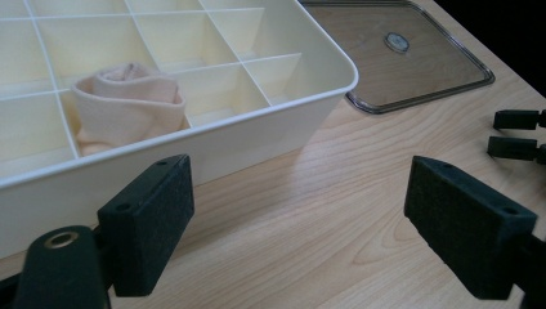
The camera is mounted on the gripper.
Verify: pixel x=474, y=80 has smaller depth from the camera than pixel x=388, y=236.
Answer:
No
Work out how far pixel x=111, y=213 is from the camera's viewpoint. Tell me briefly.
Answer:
Somewhere near 0.061 m.
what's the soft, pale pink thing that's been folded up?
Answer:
a rolled-up piece of fabric
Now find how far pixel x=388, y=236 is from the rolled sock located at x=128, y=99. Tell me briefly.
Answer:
0.204 m
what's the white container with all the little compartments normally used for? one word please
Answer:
organizing
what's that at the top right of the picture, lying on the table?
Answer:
it's a flat tray or lid with a shiny rim and rounded corners.
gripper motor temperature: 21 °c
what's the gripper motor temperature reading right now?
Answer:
21 °c
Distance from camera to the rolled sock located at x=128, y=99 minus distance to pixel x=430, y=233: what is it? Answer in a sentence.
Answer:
It's 0.057 m farther away.
